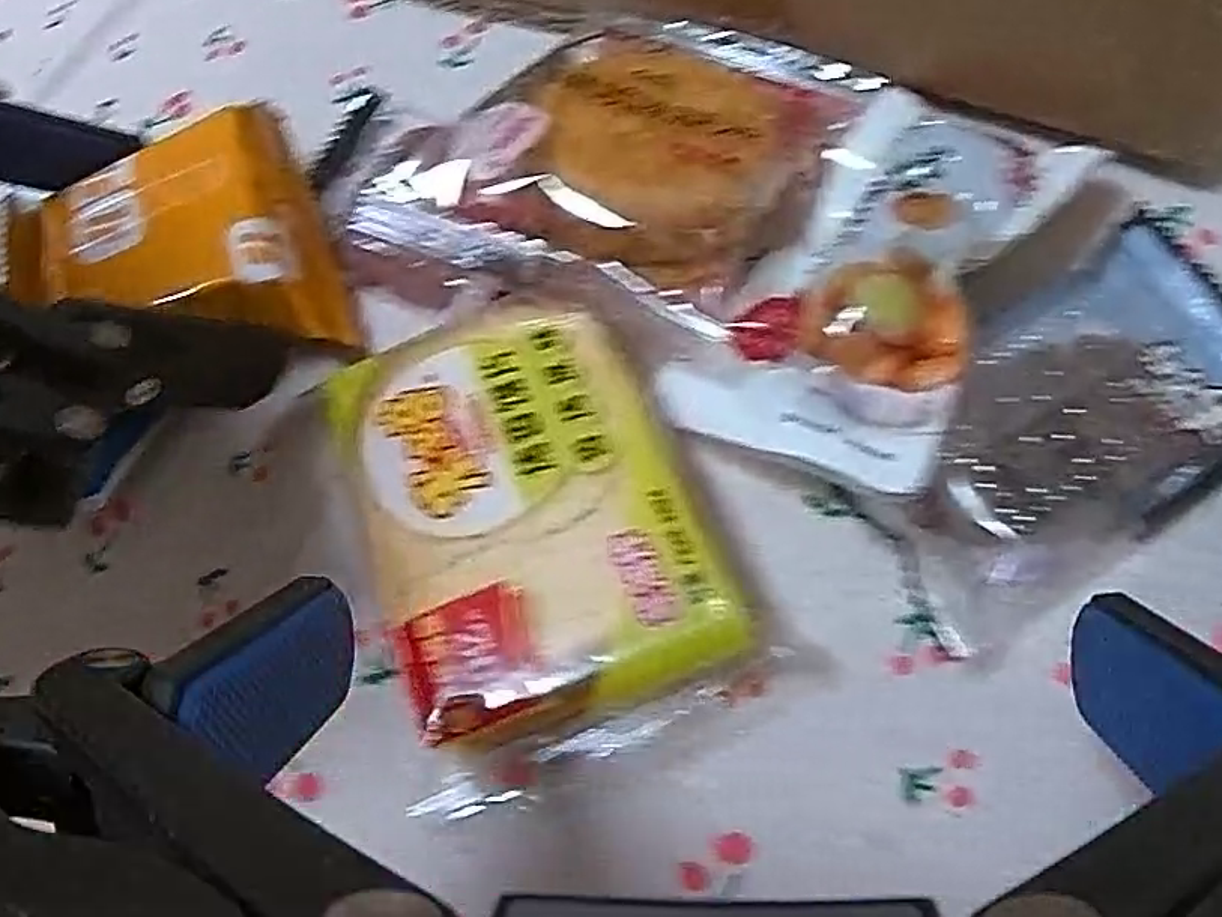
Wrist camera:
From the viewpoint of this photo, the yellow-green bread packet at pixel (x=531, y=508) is 190 mm away.
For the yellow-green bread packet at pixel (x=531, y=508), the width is 59 mm.
